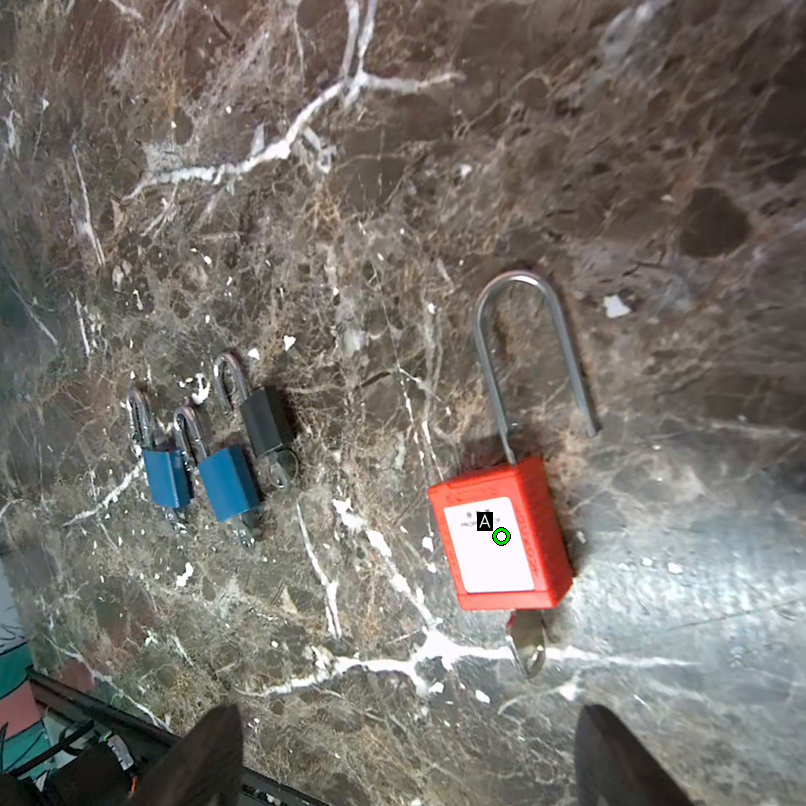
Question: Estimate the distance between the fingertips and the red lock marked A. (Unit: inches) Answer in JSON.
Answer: {"value_in": 3.4}

